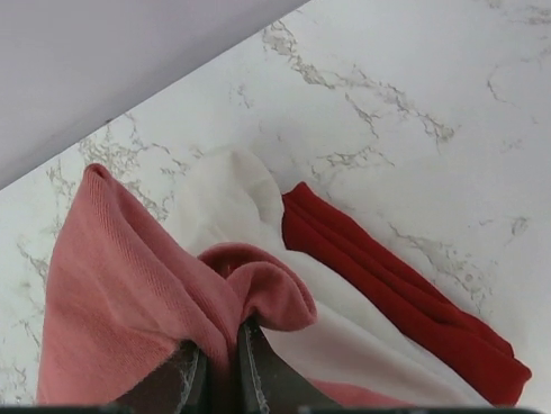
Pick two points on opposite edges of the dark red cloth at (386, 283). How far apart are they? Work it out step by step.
True span ~ 18.2 cm
Opposite edges: (284, 206), (522, 387)
Span in pixels = sqrt((522 - 284)**2 + (387 - 206)**2) = 299 px
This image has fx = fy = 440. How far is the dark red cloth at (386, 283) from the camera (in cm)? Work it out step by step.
Depth = focal length * true span / span in pixels = 440 * 18.2 / 299 = 26.8 cm
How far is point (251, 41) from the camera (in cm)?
31.9
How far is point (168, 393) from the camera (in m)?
0.09
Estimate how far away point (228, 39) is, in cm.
32.5
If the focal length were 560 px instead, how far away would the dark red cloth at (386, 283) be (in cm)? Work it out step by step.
Depth = focal length * true span / span in pixels = 560 * 18.2 / 299 = 34.1 cm
